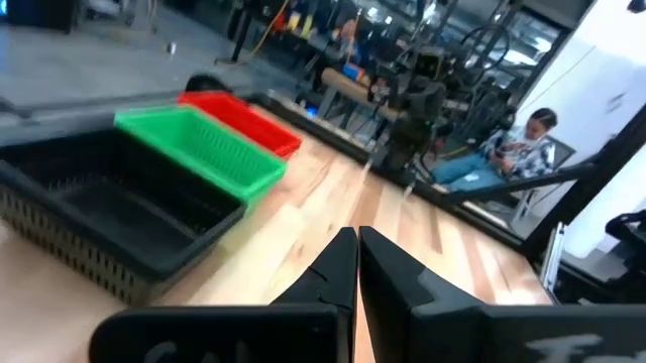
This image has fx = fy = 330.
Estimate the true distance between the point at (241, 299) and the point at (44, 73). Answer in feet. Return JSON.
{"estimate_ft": 9.3}
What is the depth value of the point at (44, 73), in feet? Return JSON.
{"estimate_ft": 7.3}
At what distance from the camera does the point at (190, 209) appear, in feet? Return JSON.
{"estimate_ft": 1.1}
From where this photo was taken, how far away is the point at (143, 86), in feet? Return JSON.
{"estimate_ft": 9.0}
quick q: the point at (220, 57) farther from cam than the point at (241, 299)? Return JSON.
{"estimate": true}
